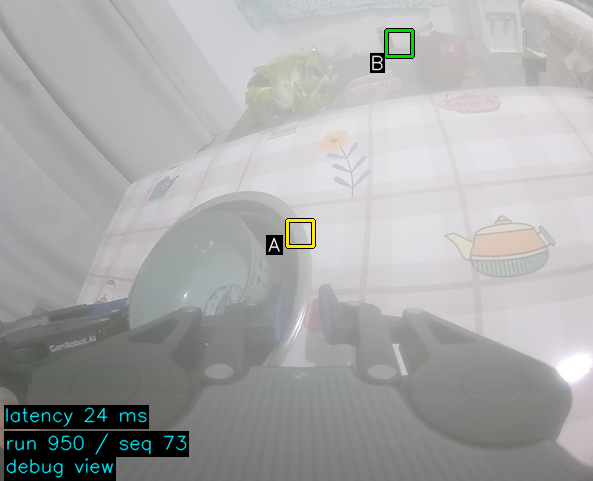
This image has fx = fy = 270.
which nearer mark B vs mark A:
mark A
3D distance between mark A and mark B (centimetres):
186.0
